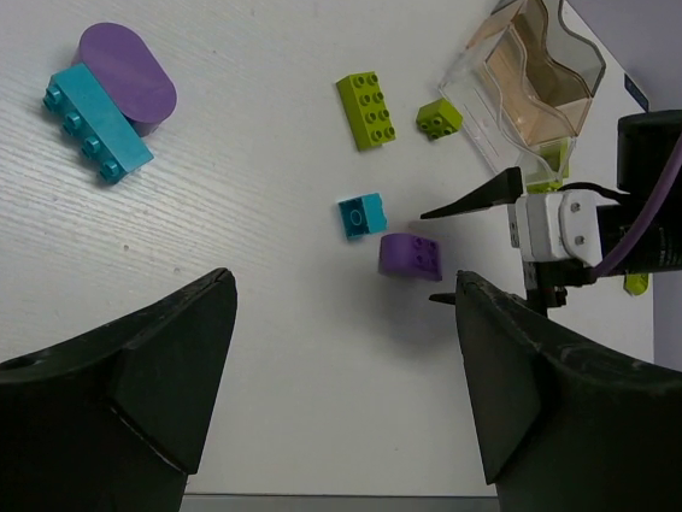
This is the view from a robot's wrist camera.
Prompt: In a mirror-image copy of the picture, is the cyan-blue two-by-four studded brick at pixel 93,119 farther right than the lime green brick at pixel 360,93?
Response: Yes

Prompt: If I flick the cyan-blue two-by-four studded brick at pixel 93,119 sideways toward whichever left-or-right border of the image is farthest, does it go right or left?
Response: Right

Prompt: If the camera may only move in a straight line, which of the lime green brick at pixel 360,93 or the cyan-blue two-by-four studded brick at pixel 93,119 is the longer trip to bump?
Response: The lime green brick

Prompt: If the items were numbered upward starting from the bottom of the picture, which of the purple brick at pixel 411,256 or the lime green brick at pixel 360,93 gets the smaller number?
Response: The purple brick

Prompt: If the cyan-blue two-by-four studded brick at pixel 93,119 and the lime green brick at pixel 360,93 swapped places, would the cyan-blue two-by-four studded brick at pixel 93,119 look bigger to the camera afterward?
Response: No

